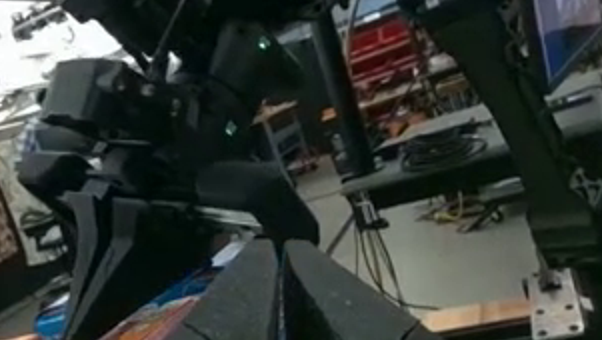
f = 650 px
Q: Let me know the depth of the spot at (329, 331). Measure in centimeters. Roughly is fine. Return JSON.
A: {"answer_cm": 8}
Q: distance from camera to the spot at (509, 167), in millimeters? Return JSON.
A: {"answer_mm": 1127}
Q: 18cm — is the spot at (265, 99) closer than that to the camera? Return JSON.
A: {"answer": false}
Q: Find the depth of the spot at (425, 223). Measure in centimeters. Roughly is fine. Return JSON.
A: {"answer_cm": 457}
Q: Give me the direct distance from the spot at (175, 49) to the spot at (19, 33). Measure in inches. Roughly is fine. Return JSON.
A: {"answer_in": 212}
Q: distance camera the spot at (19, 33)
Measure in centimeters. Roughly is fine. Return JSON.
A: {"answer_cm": 512}
